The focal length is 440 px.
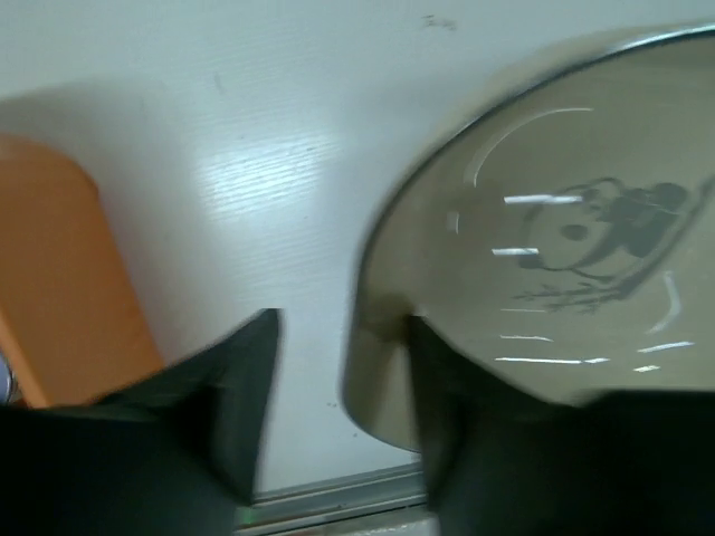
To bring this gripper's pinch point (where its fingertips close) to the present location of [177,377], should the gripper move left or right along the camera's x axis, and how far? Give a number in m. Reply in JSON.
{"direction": "left", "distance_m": 0.030}

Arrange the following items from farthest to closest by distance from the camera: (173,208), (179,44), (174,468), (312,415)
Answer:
1. (312,415)
2. (173,208)
3. (179,44)
4. (174,468)

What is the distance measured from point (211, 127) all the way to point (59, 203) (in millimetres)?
122

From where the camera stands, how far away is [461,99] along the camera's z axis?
1.125ft

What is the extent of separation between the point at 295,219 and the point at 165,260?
0.118m

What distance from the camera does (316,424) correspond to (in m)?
0.423

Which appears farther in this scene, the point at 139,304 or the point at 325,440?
the point at 325,440

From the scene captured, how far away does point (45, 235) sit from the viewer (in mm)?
259

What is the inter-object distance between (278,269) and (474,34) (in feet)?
0.795

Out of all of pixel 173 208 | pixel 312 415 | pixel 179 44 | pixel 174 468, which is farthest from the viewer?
pixel 312 415

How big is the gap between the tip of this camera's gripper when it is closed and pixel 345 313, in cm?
24.2

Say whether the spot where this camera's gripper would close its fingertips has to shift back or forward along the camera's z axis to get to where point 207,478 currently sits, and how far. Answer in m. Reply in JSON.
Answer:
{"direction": "back", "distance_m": 0.069}

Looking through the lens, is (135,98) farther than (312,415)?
No

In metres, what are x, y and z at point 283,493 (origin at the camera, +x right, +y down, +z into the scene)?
(-0.076, 0.226, 0.445)

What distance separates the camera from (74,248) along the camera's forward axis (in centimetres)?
28.5

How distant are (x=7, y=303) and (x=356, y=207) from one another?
239mm

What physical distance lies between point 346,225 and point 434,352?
273 mm

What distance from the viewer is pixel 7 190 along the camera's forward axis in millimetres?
241

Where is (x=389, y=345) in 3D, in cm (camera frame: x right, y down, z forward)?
(1.0, 2.2, 13.3)

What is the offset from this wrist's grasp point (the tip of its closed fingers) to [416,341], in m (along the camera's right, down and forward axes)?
(0.022, 0.002, -0.033)

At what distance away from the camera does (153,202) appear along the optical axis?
36.0 centimetres

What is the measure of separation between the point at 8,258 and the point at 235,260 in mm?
170

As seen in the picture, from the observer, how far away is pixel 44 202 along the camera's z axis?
0.268m

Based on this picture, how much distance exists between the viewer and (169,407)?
0.068 metres

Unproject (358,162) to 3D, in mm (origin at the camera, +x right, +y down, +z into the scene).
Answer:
(0, -89, 355)

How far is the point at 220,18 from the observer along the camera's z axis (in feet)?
1.064

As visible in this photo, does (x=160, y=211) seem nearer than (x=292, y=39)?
No
